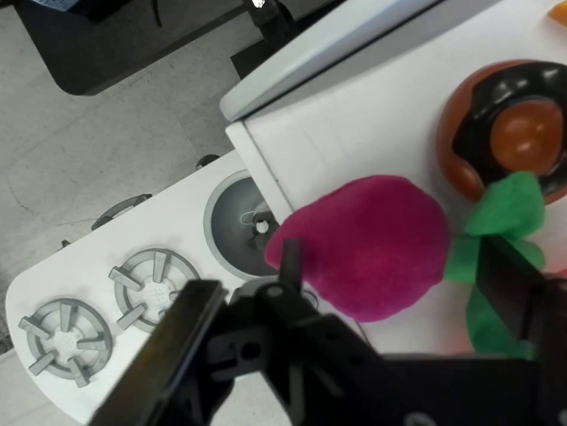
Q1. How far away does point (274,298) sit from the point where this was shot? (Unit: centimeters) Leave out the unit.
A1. 11.7

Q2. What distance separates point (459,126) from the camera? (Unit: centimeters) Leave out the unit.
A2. 16.1

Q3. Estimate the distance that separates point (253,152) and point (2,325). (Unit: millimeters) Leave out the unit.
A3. 1188

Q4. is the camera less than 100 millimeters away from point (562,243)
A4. No

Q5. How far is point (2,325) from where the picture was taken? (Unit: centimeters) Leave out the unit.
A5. 112.7

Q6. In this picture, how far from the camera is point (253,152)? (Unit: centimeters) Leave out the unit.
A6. 20.1

